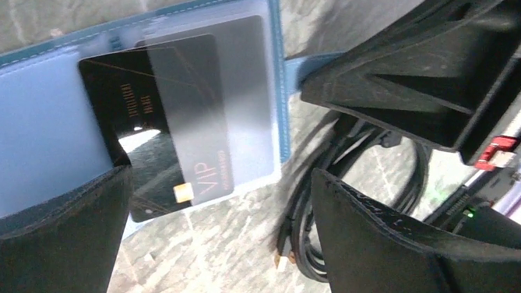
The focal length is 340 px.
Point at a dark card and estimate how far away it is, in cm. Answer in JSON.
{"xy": [153, 83], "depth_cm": 13.8}
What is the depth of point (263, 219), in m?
0.23
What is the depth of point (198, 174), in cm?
16.8
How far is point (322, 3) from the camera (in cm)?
17.6
